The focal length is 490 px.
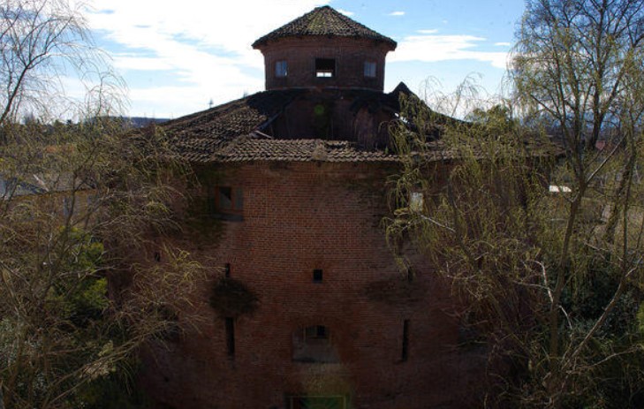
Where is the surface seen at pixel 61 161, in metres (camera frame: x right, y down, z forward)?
(-3.60, -0.60, 6.73)

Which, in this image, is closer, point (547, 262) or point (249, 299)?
point (547, 262)

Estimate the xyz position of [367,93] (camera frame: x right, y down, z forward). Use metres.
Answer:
(1.44, -3.49, 15.27)

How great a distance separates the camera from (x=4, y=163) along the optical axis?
22.3 ft

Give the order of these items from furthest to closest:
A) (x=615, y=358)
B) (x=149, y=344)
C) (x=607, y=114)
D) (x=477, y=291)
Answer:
(x=149, y=344)
(x=615, y=358)
(x=477, y=291)
(x=607, y=114)

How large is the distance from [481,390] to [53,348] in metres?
9.87

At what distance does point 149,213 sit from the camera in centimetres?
792

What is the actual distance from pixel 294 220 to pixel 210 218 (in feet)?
6.57

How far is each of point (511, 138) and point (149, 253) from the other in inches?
345

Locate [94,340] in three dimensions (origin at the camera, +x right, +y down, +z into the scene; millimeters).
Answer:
(-4116, 2466, 8828)

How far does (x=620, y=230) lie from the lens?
9.63 meters

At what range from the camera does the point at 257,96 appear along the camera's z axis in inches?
610

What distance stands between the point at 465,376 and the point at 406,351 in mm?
2090

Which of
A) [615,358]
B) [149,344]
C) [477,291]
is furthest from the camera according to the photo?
[149,344]

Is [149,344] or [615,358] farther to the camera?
[149,344]

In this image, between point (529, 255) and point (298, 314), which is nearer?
point (529, 255)

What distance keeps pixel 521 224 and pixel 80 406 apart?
8.55 m

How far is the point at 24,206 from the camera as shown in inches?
267

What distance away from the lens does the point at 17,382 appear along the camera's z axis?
26.0ft

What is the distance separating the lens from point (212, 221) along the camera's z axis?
1109cm

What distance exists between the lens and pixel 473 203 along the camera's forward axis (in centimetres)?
831

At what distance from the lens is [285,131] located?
1475 centimetres

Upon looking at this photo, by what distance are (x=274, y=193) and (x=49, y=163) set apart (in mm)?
4662
